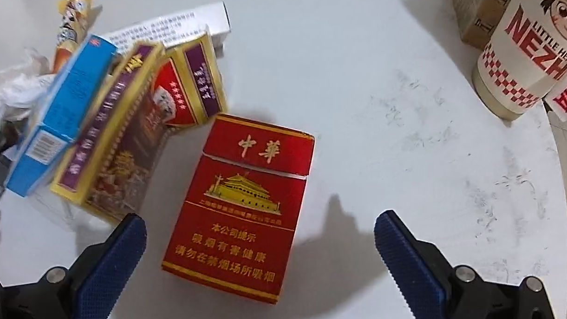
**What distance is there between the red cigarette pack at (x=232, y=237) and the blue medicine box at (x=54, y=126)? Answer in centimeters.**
9.0cm

